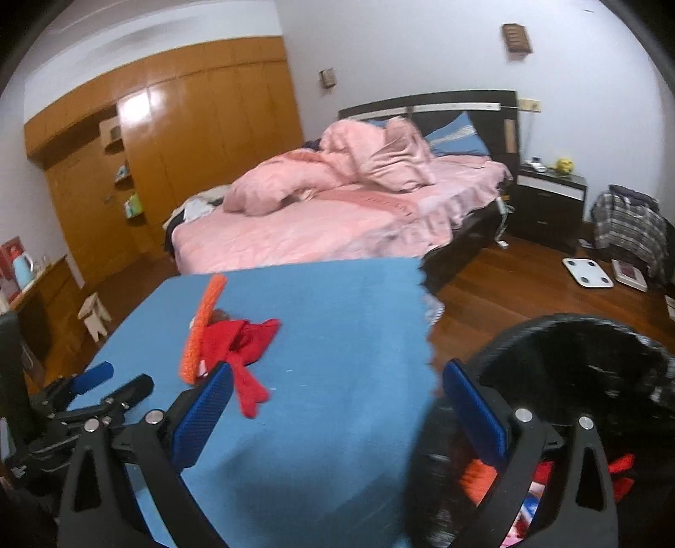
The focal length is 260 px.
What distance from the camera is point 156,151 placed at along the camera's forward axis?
2080 mm

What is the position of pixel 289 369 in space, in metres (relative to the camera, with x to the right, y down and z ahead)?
(-0.053, 0.090, 0.270)

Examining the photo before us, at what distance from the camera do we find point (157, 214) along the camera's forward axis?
93.67 inches

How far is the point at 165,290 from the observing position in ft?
1.69

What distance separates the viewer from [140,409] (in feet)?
0.77

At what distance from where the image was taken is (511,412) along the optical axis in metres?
0.06

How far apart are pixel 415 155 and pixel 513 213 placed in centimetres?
89.2

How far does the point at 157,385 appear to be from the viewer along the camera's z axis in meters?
0.27

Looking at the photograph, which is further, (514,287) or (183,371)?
(514,287)

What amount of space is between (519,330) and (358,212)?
69.5cm

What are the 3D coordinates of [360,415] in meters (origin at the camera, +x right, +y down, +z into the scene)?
(0.020, 0.114, 0.211)

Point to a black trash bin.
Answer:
(590,358)

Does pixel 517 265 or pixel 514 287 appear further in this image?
pixel 517 265

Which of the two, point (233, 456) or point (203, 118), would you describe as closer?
point (233, 456)

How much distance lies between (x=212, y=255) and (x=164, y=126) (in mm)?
2667

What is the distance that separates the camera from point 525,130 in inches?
48.34

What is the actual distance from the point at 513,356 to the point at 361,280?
24.4 centimetres

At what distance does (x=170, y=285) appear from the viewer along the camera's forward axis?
530 mm
